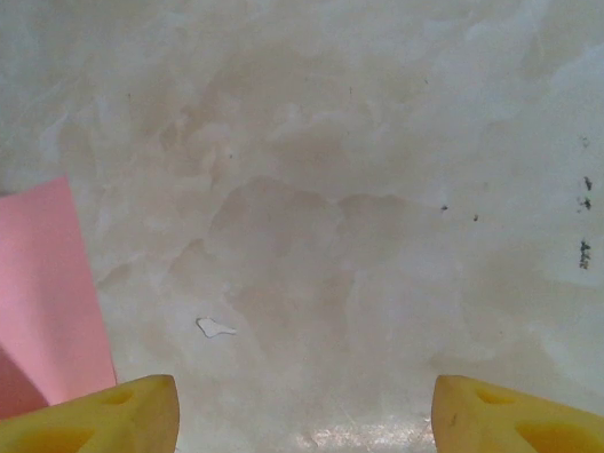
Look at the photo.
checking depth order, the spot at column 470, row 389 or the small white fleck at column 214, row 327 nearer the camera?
Of the spot at column 470, row 389 and the small white fleck at column 214, row 327, the lower depth value goes to the spot at column 470, row 389.
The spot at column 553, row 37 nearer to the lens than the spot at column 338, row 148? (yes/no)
Yes.
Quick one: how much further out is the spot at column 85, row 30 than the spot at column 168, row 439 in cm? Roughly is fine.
From the viewpoint, the spot at column 85, row 30 is farther than the spot at column 168, row 439 by approximately 8 centimetres.
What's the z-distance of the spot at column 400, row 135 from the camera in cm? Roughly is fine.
From the viewpoint of this photo, the spot at column 400, row 135 is 12 centimetres away.
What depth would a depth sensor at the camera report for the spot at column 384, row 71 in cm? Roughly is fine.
From the viewpoint of this photo, the spot at column 384, row 71 is 12 centimetres away.
